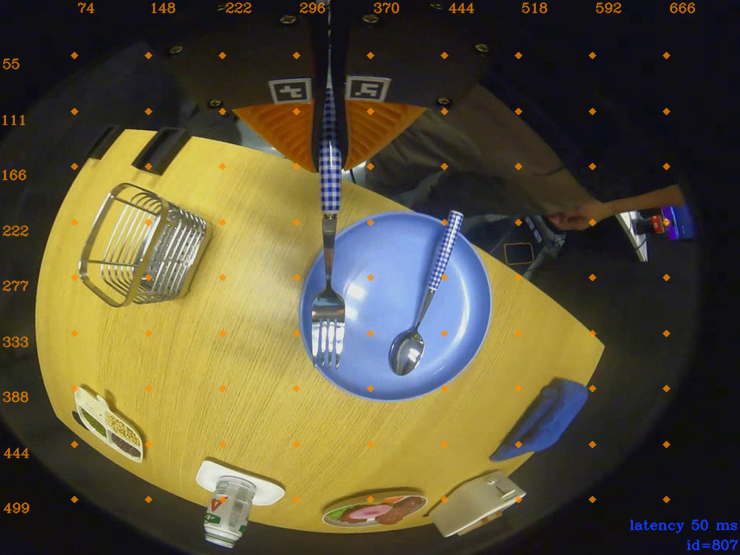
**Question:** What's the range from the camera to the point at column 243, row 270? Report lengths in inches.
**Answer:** 9.3 inches

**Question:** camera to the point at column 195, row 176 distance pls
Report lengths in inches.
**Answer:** 8.6 inches

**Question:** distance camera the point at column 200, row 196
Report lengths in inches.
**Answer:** 8.7 inches

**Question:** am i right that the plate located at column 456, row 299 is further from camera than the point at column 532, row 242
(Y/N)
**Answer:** N

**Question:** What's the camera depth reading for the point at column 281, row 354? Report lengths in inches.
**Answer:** 9.7 inches

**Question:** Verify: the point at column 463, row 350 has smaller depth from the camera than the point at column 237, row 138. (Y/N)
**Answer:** Y

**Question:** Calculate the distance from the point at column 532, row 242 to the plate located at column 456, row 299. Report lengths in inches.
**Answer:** 32.9 inches

